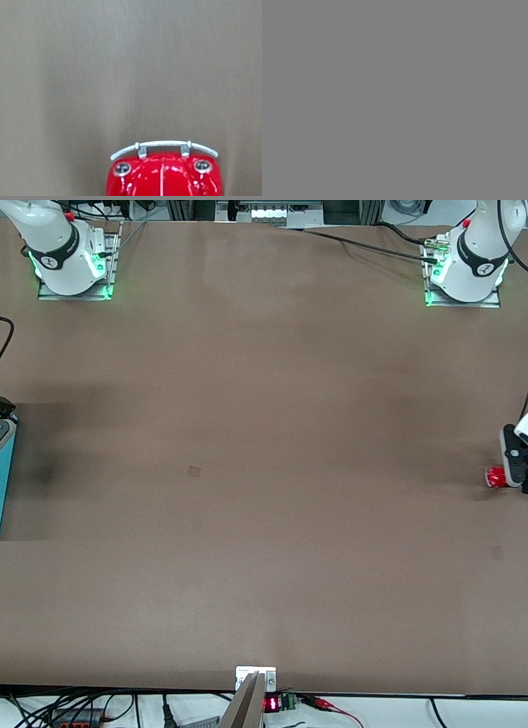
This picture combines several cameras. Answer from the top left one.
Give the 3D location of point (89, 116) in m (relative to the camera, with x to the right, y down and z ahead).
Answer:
(-0.016, 0.008, 0.158)

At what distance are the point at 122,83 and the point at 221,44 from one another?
4.2 centimetres

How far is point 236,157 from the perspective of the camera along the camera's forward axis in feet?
0.49

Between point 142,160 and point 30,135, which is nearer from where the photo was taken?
point 142,160

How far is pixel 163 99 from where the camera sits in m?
0.15

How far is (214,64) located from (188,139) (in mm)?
32

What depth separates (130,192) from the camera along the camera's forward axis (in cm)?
13.6

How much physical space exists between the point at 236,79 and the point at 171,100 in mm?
27

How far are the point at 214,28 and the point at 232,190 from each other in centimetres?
6.6

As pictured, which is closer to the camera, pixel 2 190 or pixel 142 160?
pixel 142 160

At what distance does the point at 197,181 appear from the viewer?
137 mm

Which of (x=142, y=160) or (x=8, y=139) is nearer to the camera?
(x=142, y=160)

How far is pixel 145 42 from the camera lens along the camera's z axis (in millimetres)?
155

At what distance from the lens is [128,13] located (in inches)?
6.14

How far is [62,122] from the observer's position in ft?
0.52

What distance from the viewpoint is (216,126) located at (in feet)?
0.50

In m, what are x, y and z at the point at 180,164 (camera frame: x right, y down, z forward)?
(0.018, 0.024, 0.136)

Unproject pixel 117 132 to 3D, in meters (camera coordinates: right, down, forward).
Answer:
(-0.005, 0.014, 0.157)

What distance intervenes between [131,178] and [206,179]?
28 millimetres

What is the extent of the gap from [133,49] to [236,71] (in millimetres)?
42

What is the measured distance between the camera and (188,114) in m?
0.15
